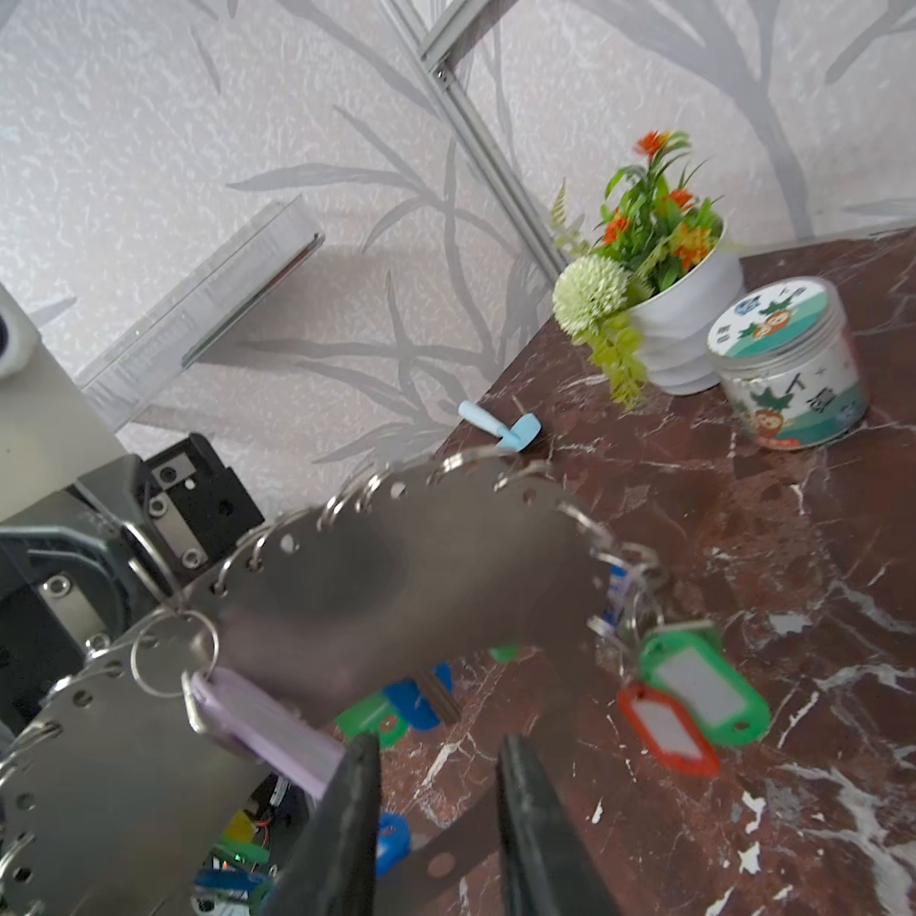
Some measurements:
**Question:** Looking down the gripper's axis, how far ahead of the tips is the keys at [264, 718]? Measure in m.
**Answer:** The keys at [264, 718] is 0.015 m ahead.

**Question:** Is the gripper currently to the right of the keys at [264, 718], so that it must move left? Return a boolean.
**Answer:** true

